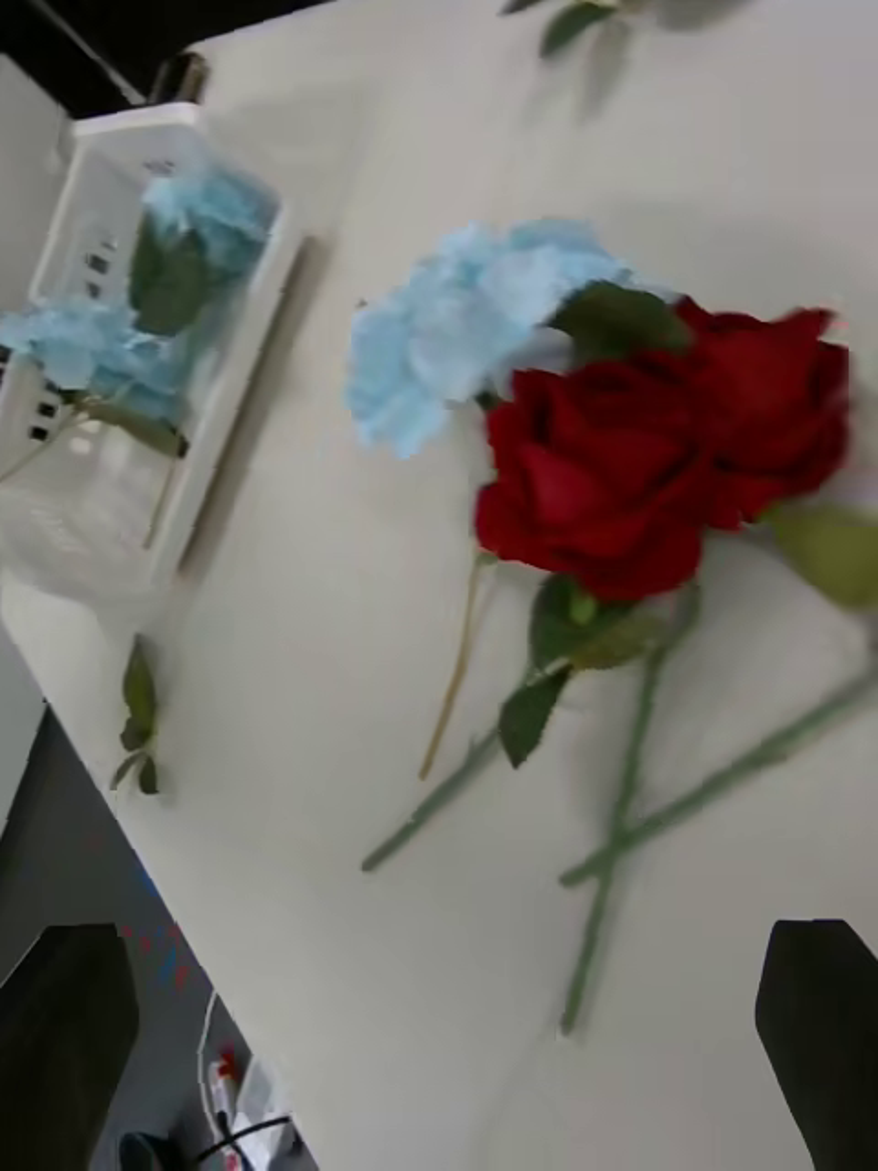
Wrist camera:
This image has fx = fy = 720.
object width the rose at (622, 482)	7.7 cm.
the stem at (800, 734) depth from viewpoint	27.7 cm.
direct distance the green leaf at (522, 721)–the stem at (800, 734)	10.7 cm.
